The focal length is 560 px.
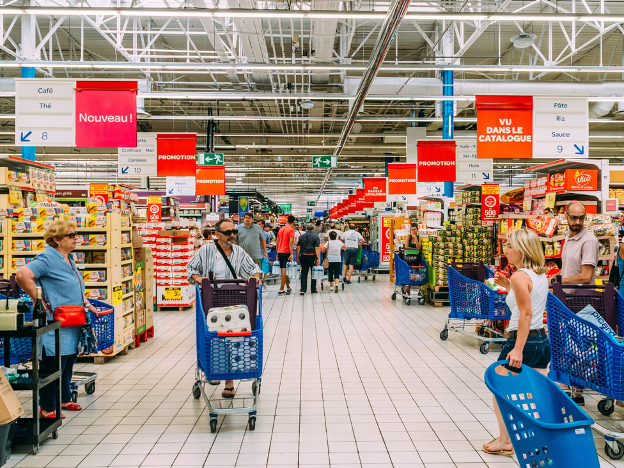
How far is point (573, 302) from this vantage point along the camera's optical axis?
15.2 ft

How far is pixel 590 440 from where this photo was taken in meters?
2.06

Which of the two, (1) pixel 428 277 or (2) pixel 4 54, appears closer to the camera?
(1) pixel 428 277

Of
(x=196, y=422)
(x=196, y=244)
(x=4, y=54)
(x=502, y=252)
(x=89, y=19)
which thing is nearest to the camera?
(x=196, y=422)

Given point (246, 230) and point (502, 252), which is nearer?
point (502, 252)

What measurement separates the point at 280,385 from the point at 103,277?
262 cm

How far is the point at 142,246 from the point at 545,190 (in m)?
5.77

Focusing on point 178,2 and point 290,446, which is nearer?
point 290,446

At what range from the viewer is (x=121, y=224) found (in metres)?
7.15

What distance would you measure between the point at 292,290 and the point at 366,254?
401cm

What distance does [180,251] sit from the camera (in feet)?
35.0

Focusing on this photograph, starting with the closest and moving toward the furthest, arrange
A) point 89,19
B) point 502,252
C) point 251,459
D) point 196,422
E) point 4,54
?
point 251,459 < point 196,422 < point 502,252 < point 89,19 < point 4,54

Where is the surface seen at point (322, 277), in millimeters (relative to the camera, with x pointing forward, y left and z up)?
(14156, -275, -1094)

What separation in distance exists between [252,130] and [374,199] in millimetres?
6838

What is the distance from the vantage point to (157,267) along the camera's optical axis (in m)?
10.7

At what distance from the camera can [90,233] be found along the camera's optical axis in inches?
272

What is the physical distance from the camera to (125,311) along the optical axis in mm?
7128

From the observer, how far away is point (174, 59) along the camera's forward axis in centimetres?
1622

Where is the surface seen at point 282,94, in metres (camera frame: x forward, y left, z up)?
(13.18, 0.68, 3.28)

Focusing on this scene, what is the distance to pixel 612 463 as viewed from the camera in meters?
3.59

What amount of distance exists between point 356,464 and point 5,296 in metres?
3.65

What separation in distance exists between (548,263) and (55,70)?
14.2 meters

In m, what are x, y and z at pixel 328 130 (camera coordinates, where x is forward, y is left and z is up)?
(23.50, -0.70, 4.38)
